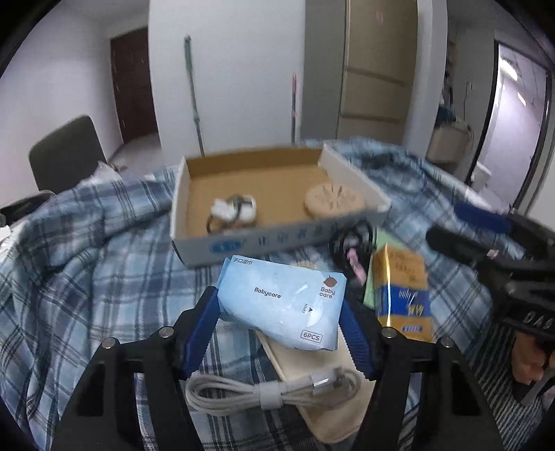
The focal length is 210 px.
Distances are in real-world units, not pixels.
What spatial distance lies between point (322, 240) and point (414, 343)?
0.165 m

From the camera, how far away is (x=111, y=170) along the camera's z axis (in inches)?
11.95

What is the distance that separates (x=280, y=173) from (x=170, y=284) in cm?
24.1

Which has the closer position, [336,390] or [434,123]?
[336,390]

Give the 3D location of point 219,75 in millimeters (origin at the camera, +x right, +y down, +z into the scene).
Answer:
(-342, -933, 967)

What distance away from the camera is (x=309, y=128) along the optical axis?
1262mm

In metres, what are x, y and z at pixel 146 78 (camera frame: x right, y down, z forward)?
(-2.180, -2.585, 2.312)

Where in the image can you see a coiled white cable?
(270,388)

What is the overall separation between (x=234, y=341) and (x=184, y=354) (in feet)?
0.309

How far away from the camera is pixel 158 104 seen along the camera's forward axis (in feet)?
3.100

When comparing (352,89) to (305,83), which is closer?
(352,89)

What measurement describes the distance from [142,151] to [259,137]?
233.9 centimetres

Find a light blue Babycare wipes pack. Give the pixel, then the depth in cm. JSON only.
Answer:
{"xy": [282, 300], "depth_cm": 10.6}

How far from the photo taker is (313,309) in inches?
3.98

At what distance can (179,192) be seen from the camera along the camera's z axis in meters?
0.228

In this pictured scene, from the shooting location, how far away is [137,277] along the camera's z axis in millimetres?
188

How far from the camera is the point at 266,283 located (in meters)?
0.114

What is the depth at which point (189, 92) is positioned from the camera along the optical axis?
0.972 meters

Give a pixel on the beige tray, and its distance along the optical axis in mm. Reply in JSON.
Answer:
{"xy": [312, 360], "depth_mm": 138}

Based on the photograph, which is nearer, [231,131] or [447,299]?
[447,299]
